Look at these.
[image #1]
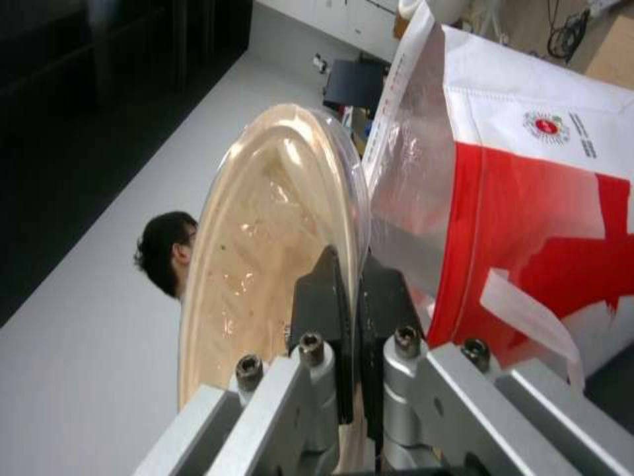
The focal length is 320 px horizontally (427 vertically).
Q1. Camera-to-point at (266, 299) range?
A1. 0.6 ft.

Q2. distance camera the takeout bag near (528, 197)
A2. Approximately 0.9 ft.

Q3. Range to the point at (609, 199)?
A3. Its depth is about 0.9 ft.

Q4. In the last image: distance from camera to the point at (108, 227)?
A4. Around 11.1 ft.

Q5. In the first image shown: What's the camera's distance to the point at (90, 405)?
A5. The depth is 8.2 ft.

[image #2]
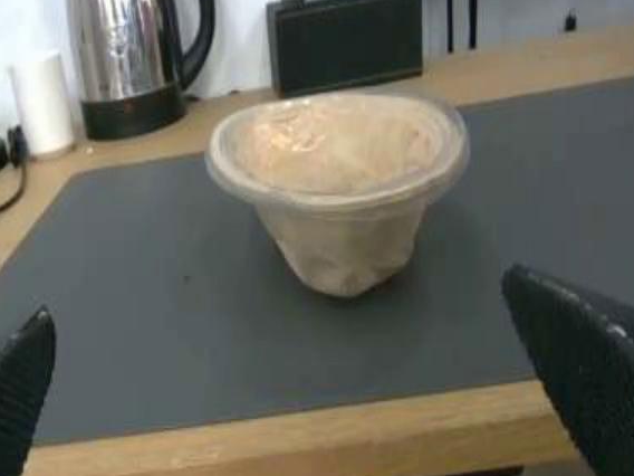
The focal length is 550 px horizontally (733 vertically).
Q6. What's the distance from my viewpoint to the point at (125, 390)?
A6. 0.9 ft from the camera.

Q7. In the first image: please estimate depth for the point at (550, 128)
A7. 1.0 ft from the camera.

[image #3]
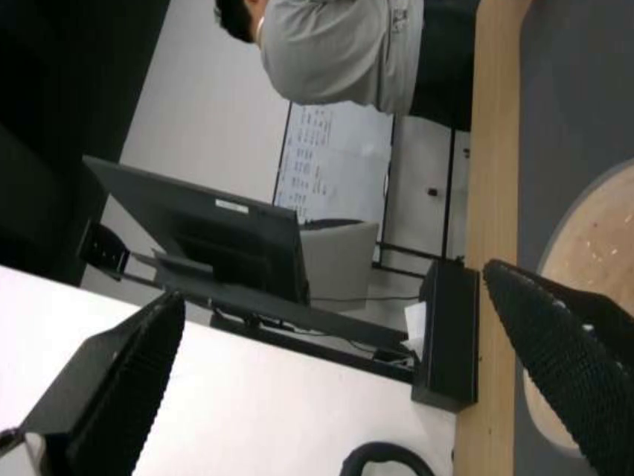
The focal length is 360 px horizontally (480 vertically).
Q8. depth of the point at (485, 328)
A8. The camera is 2.3 ft from the point at (485, 328).

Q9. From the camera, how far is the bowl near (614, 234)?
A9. Close to 1.0 ft.

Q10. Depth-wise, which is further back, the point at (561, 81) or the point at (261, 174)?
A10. It would be the point at (261, 174).

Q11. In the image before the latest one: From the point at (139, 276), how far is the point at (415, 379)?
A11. Somewhere around 0.7 ft.

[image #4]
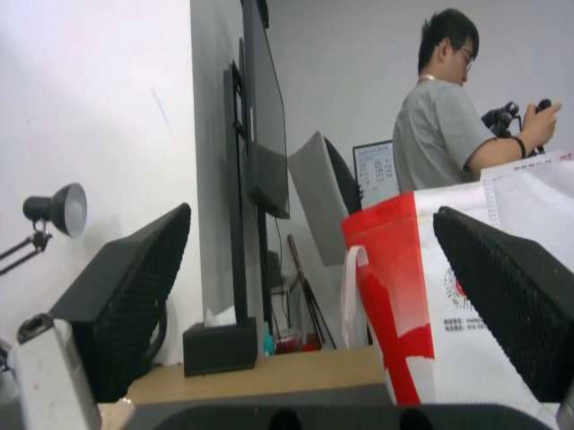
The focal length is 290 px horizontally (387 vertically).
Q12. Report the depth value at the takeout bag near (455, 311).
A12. The depth is 1.2 ft.

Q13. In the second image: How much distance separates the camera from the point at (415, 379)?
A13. Looks like 0.9 ft.

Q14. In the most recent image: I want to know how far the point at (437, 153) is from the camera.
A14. Roughly 3.8 ft.

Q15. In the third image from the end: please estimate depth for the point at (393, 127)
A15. Roughly 1.3 ft.

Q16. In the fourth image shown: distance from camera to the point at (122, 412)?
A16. The camera is 1.5 ft from the point at (122, 412).

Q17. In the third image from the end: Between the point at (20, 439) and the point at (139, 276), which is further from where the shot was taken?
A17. The point at (139, 276) is deeper.

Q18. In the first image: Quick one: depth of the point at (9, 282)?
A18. 8.9 ft, roughly.

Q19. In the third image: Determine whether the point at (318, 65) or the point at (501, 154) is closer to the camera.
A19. The nearer one is the point at (501, 154).

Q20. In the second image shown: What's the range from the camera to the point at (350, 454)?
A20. Around 0.8 ft.

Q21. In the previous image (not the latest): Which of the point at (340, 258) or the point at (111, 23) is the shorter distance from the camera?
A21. the point at (340, 258)

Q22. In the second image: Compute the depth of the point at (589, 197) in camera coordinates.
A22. It's roughly 1.4 ft from the lens.

